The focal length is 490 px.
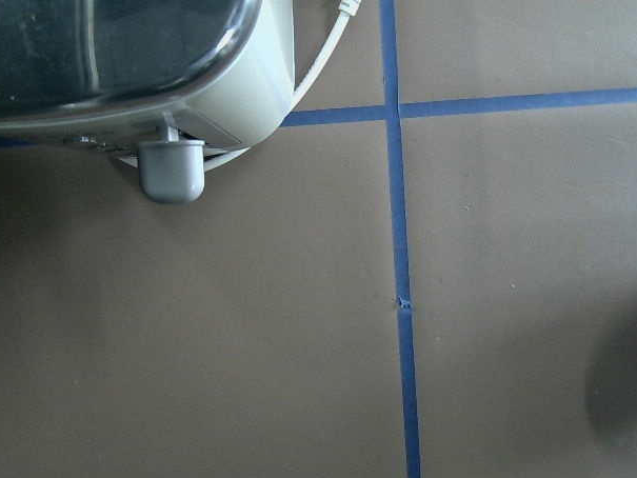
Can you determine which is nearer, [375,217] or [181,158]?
[181,158]

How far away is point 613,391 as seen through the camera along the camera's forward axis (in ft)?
1.136

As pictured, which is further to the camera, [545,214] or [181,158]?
[545,214]

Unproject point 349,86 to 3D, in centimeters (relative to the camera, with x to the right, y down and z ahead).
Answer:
(2.1, -10.4, 33.4)

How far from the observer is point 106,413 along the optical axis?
35.3 cm

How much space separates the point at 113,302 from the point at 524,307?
290mm

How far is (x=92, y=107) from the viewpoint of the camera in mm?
162

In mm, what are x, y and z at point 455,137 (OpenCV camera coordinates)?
(94, -70, 336)

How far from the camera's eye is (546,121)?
334 mm

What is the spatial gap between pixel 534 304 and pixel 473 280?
0.047 m

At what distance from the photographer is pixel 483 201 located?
339 millimetres

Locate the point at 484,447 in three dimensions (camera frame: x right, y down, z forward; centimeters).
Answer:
(12.0, 15.0, 35.1)

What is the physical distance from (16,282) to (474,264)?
12.70 inches

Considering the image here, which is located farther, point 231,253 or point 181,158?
point 231,253

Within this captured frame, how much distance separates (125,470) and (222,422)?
7.9cm

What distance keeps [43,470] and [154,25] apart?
34.3cm

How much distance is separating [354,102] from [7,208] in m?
0.252

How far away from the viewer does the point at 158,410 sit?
1.156 ft

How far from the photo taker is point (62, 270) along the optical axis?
0.346 metres

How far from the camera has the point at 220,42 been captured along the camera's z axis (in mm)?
158

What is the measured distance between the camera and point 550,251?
13.39 inches
